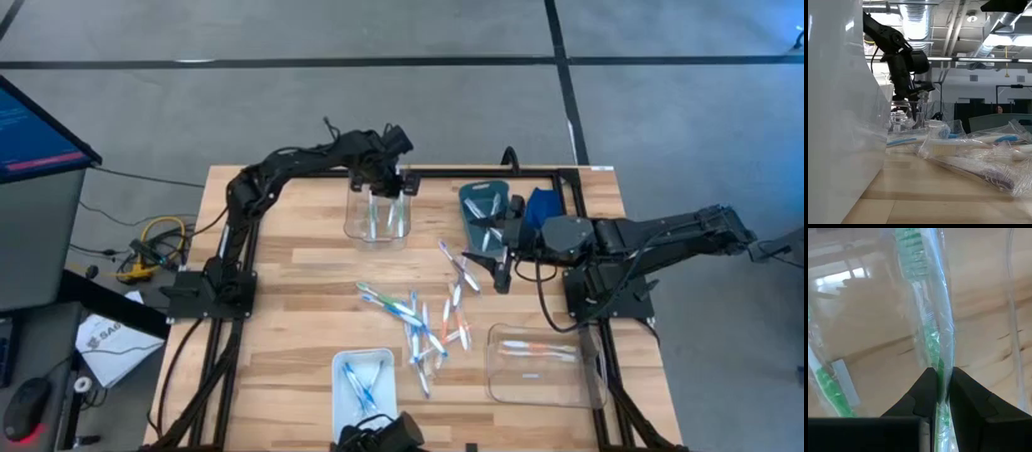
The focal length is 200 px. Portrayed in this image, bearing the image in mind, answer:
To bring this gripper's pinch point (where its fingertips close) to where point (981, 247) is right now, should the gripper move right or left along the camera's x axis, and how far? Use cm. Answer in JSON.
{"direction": "right", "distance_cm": 3.9}

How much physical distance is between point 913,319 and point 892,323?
17 millimetres

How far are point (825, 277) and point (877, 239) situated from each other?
0.151 feet

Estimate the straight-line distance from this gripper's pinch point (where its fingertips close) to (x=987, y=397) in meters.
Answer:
0.041

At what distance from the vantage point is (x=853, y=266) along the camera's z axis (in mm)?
146

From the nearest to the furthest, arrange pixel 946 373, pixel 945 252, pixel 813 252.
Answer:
pixel 946 373 < pixel 813 252 < pixel 945 252

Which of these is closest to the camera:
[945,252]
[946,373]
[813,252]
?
[946,373]

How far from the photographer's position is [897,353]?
168 mm

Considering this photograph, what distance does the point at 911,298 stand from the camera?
0.532 ft

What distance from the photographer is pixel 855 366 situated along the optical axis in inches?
6.35

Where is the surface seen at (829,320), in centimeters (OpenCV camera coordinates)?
(-6.6, -1.4, 14.9)

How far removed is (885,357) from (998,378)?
11.7 cm

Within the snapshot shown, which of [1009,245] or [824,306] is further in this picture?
[1009,245]

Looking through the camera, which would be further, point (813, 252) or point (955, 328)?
point (955, 328)

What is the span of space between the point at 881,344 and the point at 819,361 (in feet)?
0.155

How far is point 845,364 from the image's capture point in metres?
0.159

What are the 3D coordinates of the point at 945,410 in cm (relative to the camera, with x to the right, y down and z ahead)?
(1.3, 3.5, 9.9)

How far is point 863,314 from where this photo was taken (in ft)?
0.508

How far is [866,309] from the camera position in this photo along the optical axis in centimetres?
15.4

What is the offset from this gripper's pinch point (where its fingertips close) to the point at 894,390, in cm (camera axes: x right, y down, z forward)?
(-3.5, 2.4, 6.6)

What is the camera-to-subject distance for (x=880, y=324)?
15.9 centimetres

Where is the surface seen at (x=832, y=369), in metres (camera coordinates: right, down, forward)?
(-0.067, 0.023, 0.157)

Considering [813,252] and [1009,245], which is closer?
[813,252]

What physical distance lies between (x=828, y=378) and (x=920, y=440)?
0.142 meters

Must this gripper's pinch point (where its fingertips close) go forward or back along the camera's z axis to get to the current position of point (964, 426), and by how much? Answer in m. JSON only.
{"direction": "back", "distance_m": 0.036}

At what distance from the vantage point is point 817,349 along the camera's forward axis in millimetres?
151
